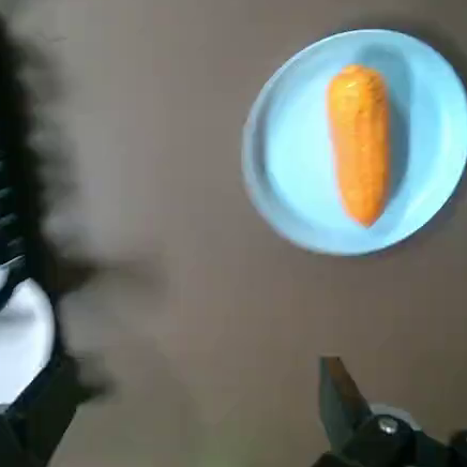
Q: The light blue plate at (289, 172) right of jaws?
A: yes
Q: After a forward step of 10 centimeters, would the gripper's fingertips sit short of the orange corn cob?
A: yes
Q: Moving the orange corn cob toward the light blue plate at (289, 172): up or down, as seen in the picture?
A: down
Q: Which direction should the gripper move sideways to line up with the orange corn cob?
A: right
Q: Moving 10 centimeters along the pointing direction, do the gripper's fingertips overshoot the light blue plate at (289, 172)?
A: no
